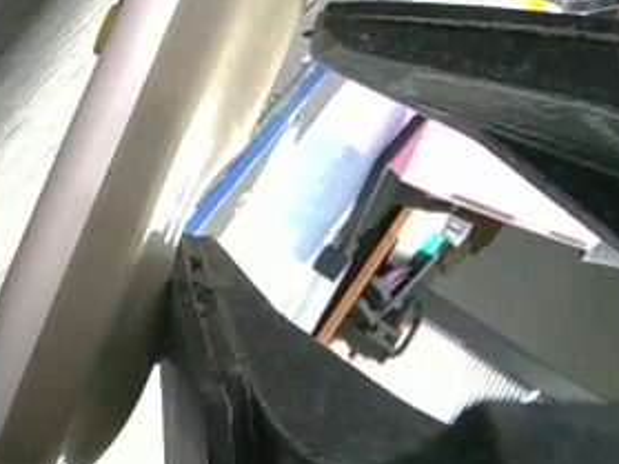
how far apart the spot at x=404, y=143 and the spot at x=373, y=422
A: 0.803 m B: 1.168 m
A
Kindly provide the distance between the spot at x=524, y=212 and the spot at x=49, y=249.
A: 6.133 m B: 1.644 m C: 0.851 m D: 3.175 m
C
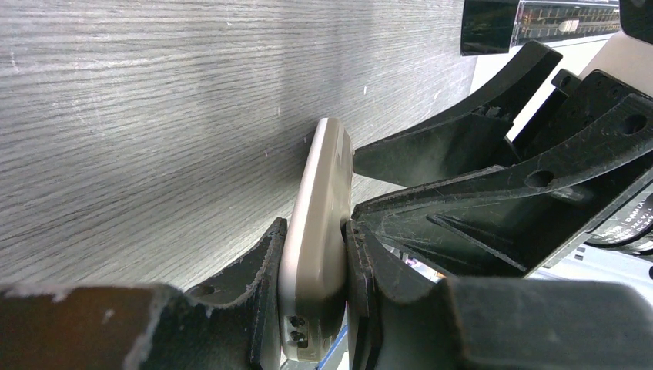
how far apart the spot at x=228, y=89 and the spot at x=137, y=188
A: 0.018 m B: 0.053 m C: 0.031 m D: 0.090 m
B
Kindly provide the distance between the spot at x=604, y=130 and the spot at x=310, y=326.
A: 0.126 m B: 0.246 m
A
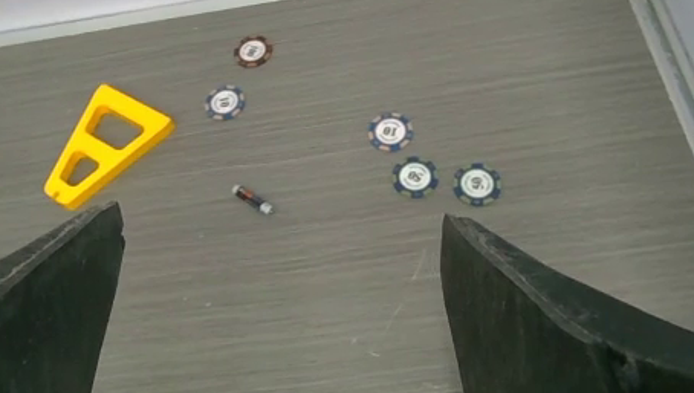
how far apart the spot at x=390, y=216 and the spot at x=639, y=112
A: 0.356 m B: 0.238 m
B
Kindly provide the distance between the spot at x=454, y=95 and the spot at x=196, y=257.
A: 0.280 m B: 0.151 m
A
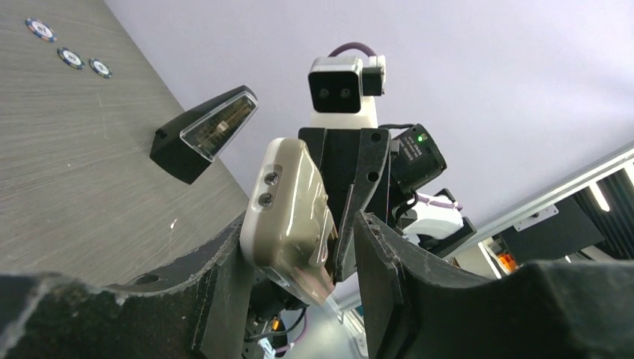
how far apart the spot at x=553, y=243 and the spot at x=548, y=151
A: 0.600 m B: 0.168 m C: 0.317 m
C
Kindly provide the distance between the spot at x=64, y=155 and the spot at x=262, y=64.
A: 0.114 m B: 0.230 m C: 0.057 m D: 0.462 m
D
